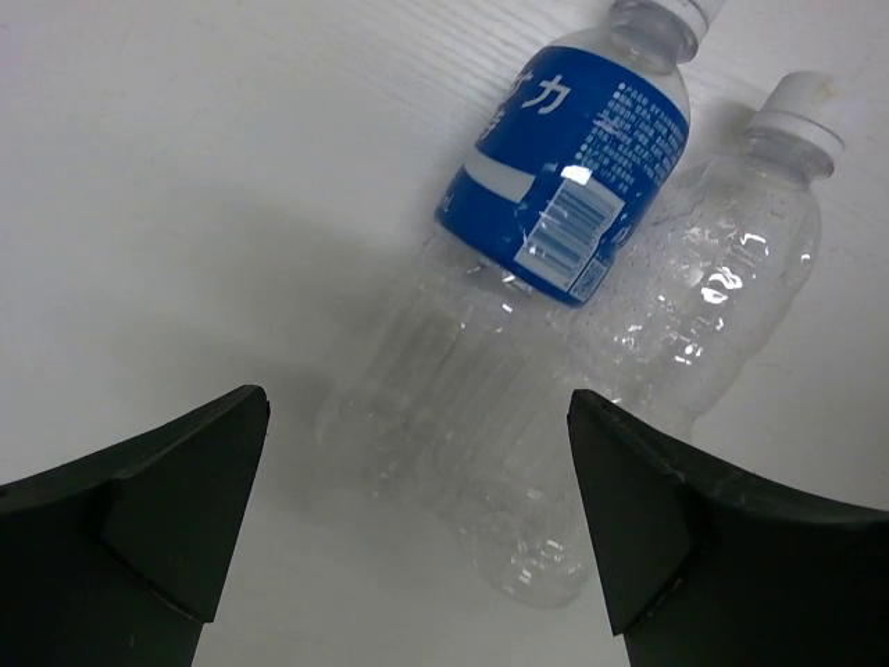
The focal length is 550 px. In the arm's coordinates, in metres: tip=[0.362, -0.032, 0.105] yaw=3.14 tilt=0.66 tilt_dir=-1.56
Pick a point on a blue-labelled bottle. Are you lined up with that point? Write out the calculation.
Blue-labelled bottle: at (570, 163)
Spot straight below the gripper: (426, 329)
Gap right in the picture ≈ 0.045 m
Gap up in the picture ≈ 0.064 m
Picture right, in the arm's axes = (cos(yaw), sin(yaw)) = (cos(3.14), sin(3.14)) = (-1.000, 0.002)
Picture up, in the arm's axes = (-sin(yaw), cos(yaw)) = (-0.002, -1.000)
Move = gap right × picture right + gap up × picture up = 0.045 × (-1.000, 0.002) + 0.064 × (-0.002, -1.000) = (-0.045, -0.064) m
New position = tip + move = (0.362, -0.032) + (-0.045, -0.064) = (0.317, -0.096) m
Length of the move = √((-0.045)² + (-0.064)²) = 0.078 m
Lined up (within 0.02 m)? 0.078 ≥ 0.02, so no
